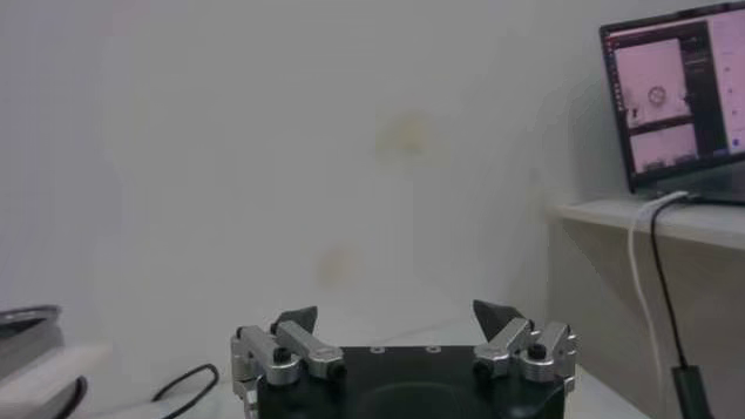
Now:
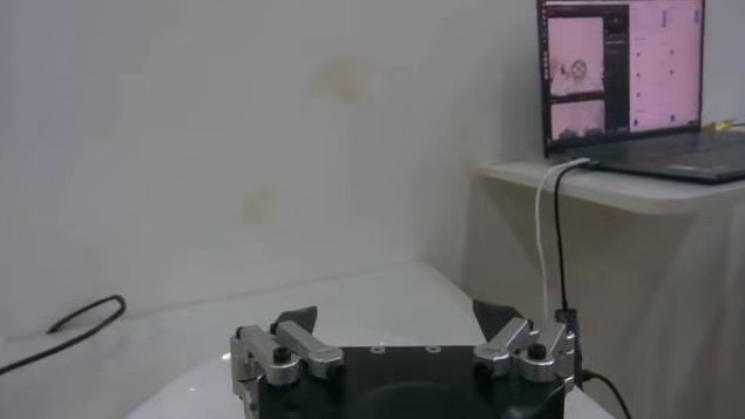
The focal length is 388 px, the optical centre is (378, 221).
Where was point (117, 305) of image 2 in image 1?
[211, 375]
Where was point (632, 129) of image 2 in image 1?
[733, 151]
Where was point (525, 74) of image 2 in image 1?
[594, 108]
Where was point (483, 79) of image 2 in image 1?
[550, 118]
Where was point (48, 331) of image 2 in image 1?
[153, 399]
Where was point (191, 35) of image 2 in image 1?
[267, 118]
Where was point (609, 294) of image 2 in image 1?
[735, 338]
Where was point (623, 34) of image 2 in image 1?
[705, 51]
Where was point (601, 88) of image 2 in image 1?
[686, 112]
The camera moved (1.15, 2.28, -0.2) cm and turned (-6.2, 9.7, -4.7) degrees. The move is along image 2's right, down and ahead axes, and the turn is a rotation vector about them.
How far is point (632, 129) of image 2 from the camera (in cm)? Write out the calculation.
In image 1: (733, 151)
Lens distortion: small
With the camera's turn undone = (733, 151) rotated by (6.2, -9.7, 4.7) degrees = (638, 142)
Shift in y = 142 - 129 = 13 px
Pixels from centre = 142 - 221 = -79 px
Depth = (focal length × move down - pixels from centre × move ahead) / shift = (388 × 2.28 - (-79) × (-0.2)) / 13 = (884.64 - 15.8) / 13 = 868.84 / 13 = 66.8 cm
